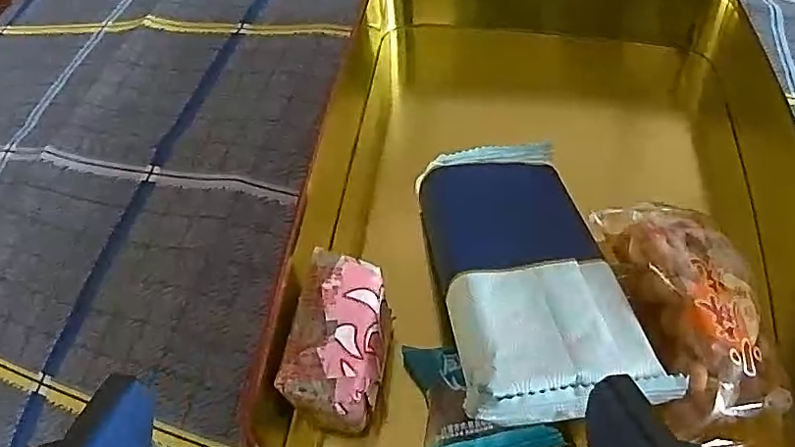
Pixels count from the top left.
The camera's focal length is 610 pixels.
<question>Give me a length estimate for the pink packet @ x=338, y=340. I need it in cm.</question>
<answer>5.3 cm.</answer>
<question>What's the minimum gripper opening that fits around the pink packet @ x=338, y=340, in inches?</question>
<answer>1.2 in.</answer>
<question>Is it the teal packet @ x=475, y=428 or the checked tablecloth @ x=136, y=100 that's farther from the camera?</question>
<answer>The checked tablecloth.</answer>
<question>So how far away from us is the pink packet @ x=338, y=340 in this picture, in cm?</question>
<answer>17.6 cm.</answer>
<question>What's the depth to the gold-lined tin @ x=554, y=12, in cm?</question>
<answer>28.0 cm.</answer>
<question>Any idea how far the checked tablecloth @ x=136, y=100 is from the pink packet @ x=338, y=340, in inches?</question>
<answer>7.7 in.</answer>
